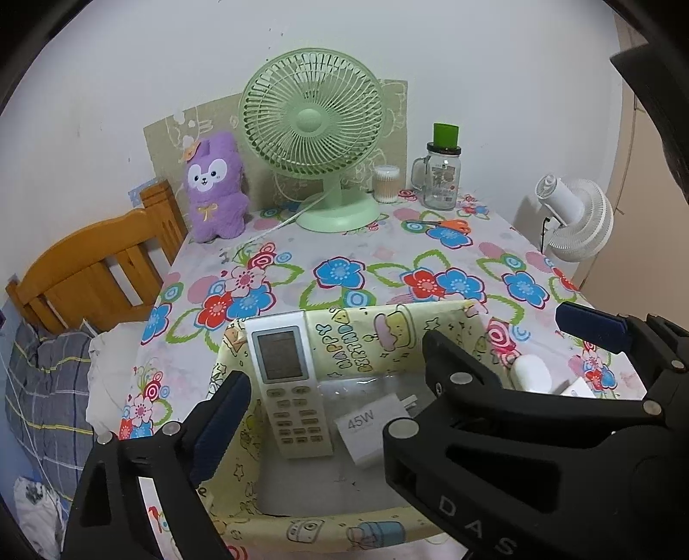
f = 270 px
### Would you say the spot at pixel <265, 446> lies more than 30 cm from where the camera is?
a: Yes
b: No
b

### Depth check: which is nearer the camera, the green cap at <445, 135> or the spot at pixel <365, 418>?
a: the green cap at <445, 135>
b: the spot at pixel <365, 418>
b

### Out of the spot at pixel <183, 459> and the spot at pixel <303, 441>, which is closer in?
a: the spot at pixel <183, 459>
b: the spot at pixel <303, 441>
a

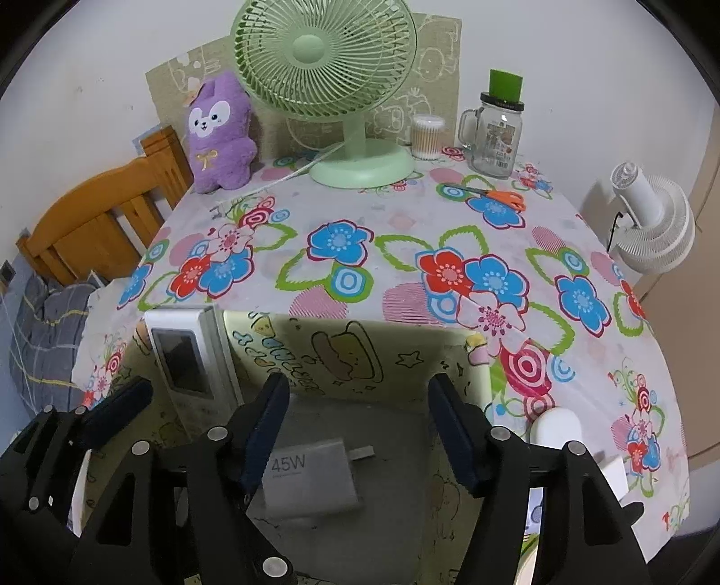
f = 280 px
### Would you say the cotton-swab tub at <426, 137> lies more than 90 cm from where the camera is?
a: Yes
b: No
b

### Depth check: which is nearer the camera, the spot at pixel <331, 93> or the remote at <189, 360>?
a: the remote at <189, 360>
b: the spot at pixel <331, 93>
a

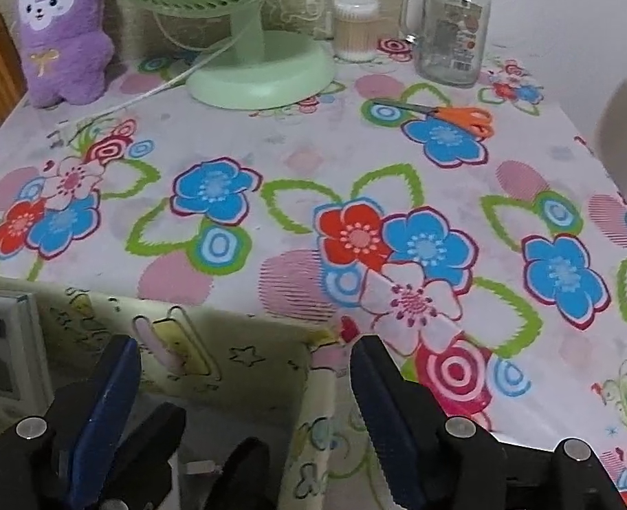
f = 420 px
### Would you say the patterned storage box at <320, 426> lies more than 30 cm from where the camera is?
a: Yes
b: No
b

### Depth check: which is nearer the camera, the spot at pixel <16, 292> or the spot at pixel <445, 144>?
a: the spot at pixel <16, 292>
b: the spot at pixel <445, 144>
a

